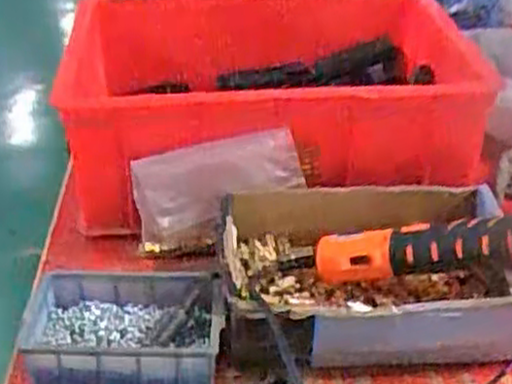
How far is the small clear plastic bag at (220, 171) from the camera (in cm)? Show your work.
Opposite edges: (137, 212), (302, 172)
Actual size ≈ 15.3 cm
Size in the image = √((302 − 137)² + (212 − 172)²) = 170 px
Focal length ≈ 770 px
Distance from the camera = focal length × actual size / size in the image = 770 × 15.3 / 170 = 69.3 cm
